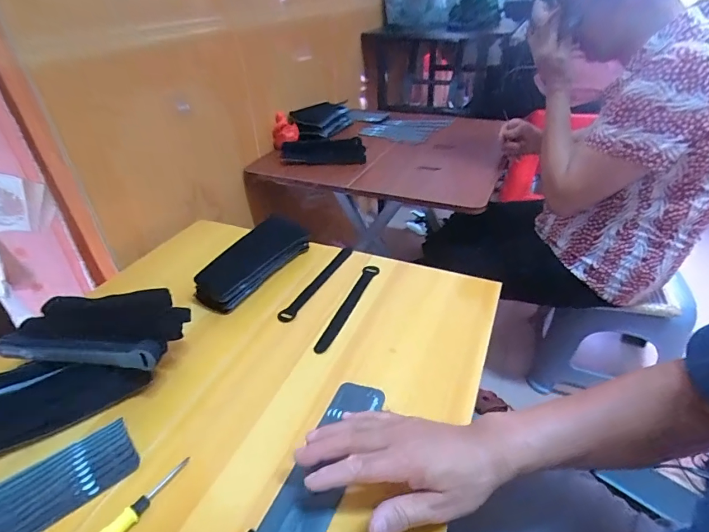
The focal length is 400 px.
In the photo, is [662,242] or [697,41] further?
[662,242]

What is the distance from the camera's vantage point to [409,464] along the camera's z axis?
0.318 m

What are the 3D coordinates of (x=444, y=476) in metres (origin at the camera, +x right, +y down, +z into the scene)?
(0.072, 0.167, 0.315)

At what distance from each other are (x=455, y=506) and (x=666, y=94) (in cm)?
63.5

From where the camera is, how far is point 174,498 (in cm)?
37.1

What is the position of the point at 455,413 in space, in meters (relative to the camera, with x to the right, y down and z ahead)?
(0.111, 0.161, 0.433)

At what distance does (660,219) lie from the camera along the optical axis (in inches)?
26.99

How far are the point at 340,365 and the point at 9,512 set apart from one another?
33.3cm

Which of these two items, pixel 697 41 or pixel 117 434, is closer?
pixel 117 434

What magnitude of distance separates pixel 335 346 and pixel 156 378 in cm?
22.1

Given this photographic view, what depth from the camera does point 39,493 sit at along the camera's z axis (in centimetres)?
36.4

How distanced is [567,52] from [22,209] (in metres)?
0.964

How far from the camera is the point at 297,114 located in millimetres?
1050

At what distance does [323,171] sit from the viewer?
90.0 cm

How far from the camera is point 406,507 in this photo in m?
0.313

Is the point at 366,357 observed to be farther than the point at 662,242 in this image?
No

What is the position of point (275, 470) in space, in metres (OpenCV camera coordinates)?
(-0.077, 0.200, 0.388)

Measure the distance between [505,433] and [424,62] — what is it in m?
1.772

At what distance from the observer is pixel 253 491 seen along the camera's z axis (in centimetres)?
37.4

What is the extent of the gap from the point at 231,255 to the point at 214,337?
0.139 meters

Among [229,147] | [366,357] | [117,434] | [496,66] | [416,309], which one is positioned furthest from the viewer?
[496,66]

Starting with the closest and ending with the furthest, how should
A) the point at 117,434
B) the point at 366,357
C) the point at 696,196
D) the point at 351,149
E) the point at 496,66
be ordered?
the point at 117,434
the point at 366,357
the point at 696,196
the point at 351,149
the point at 496,66

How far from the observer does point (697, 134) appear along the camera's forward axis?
591 millimetres
